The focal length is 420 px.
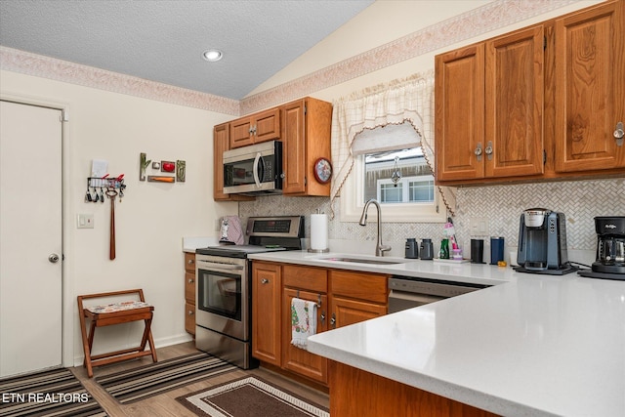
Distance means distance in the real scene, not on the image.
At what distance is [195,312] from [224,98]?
2166 mm

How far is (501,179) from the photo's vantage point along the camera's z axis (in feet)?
7.15

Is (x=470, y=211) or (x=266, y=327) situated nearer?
(x=470, y=211)

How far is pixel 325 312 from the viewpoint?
268cm

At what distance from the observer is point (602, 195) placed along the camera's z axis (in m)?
2.12

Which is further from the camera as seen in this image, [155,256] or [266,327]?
[155,256]

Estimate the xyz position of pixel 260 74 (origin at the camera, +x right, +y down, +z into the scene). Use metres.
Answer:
(-0.50, -1.28, 4.00)

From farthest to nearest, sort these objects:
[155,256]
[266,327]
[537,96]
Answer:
[155,256]
[266,327]
[537,96]

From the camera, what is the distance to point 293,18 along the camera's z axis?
10.5 ft

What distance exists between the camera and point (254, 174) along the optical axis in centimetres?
361

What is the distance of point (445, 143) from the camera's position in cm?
237

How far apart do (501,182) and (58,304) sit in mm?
3316

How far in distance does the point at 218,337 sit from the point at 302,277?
114 centimetres

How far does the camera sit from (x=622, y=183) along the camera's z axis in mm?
2053

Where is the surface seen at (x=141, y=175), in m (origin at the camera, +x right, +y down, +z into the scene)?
(-1.53, -0.30, 3.73)

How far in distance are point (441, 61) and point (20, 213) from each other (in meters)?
3.13

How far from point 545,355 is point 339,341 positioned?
0.40 meters

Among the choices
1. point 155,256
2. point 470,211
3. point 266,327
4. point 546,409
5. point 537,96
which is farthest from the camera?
point 155,256

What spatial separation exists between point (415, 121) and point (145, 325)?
8.98 ft

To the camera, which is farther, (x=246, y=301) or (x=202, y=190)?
(x=202, y=190)

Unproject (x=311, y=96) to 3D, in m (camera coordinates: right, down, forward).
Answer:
(-0.01, -0.99, 3.69)

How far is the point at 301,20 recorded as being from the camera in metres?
3.26

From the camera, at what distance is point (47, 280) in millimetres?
3232
